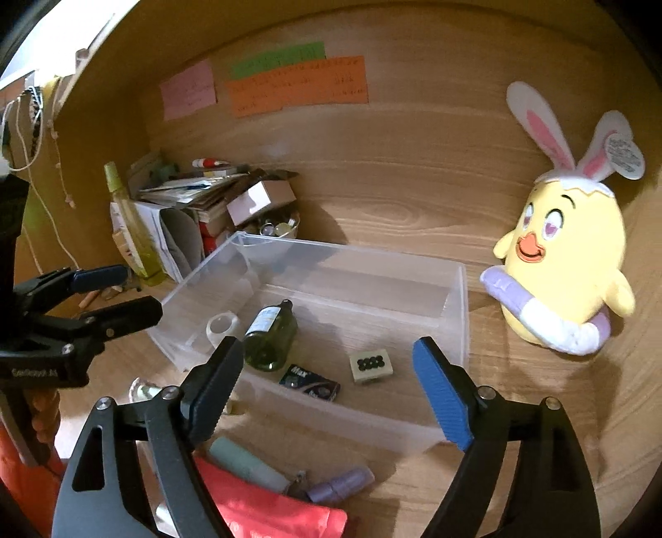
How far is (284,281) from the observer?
0.318 meters

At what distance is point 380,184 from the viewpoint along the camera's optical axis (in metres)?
0.320

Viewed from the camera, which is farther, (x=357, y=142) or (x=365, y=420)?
(x=357, y=142)

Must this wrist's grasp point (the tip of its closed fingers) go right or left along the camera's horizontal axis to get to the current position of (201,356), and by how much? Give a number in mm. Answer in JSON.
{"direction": "left", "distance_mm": 92}

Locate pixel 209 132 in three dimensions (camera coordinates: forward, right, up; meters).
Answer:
(0.355, -0.200, 0.244)

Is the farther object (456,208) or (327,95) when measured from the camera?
(456,208)

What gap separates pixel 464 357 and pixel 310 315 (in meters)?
0.182

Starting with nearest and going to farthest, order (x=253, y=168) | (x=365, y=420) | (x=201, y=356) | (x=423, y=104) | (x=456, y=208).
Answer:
(x=365, y=420) → (x=201, y=356) → (x=423, y=104) → (x=456, y=208) → (x=253, y=168)

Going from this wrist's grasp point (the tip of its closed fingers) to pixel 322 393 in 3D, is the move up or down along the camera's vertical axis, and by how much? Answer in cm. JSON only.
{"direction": "down", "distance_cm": 6.5}

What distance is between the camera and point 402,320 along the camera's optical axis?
267 mm

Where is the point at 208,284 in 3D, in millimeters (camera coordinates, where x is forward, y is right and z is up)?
(259, -130, -11)

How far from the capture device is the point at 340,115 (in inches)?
11.00

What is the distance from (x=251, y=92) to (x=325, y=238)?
26.0 cm

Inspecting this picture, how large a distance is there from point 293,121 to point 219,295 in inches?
9.84

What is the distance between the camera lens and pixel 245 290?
316 millimetres

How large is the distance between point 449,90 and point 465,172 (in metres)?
0.104

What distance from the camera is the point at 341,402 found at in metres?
0.202

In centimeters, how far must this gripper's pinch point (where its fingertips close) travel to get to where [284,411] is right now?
9.3

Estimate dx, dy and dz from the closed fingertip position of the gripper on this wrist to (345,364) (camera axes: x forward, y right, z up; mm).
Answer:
(104, 17, -50)

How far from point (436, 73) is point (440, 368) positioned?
11.80 inches

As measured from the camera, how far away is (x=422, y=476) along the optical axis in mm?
139

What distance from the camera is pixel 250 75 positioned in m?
0.274

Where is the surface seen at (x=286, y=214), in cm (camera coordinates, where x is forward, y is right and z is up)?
(36.6, -5.8, 8.9)

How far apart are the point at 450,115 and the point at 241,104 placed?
11.54 inches

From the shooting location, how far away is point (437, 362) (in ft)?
0.294

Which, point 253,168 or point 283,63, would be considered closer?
point 283,63

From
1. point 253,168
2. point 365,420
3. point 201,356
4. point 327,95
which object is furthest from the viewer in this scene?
point 253,168
